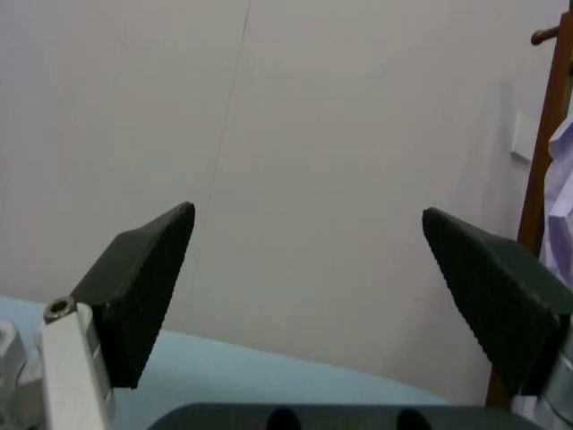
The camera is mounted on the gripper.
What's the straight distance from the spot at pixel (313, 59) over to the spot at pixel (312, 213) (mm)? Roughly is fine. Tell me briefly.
Looks like 247 millimetres.
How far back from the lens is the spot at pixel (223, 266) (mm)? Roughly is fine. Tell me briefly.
It's about 601 millimetres away.
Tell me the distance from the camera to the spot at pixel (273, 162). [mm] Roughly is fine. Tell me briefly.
It's about 606 millimetres away.
